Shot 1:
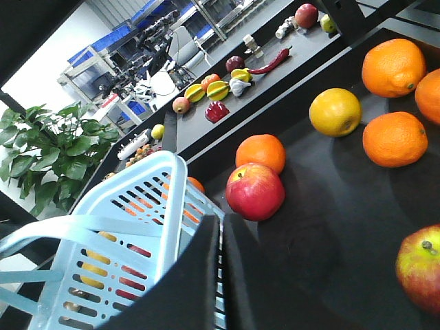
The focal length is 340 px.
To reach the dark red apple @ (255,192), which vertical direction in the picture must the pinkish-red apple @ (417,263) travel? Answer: up
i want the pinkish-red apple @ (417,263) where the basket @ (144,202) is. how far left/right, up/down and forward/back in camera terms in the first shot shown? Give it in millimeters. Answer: left 257 / up 19 / forward 203
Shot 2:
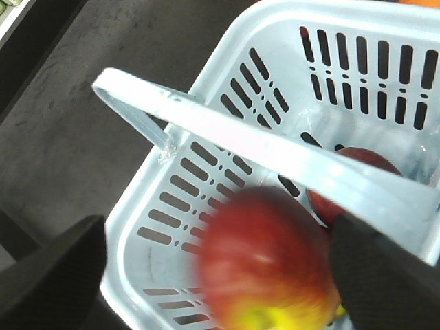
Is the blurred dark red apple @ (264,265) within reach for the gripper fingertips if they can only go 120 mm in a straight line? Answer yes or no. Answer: yes
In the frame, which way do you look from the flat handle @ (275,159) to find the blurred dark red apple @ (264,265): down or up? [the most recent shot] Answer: down
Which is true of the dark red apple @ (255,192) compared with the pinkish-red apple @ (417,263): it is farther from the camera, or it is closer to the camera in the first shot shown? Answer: farther
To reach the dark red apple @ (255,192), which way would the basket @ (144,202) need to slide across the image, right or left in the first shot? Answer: right
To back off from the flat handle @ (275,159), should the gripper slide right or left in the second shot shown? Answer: left
